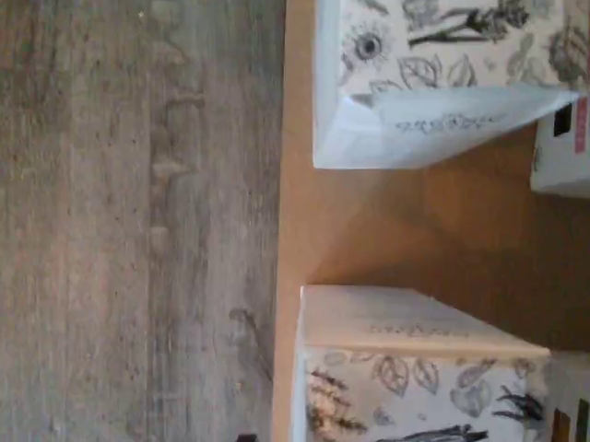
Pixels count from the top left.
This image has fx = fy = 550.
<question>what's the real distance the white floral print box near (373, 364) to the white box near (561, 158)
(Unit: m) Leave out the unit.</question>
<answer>0.196</answer>
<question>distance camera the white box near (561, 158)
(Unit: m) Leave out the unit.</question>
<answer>0.282</answer>
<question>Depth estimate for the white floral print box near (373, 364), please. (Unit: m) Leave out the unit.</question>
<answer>0.138</answer>
